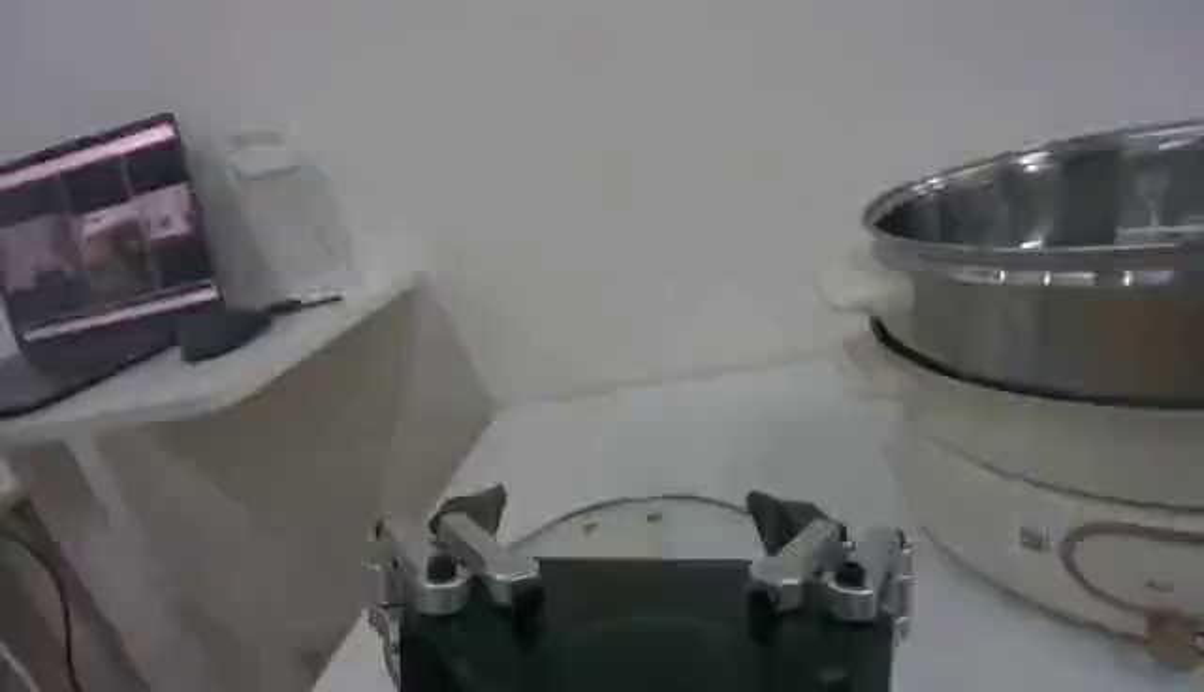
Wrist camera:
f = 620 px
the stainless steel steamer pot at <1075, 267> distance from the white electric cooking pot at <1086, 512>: 0.137 metres
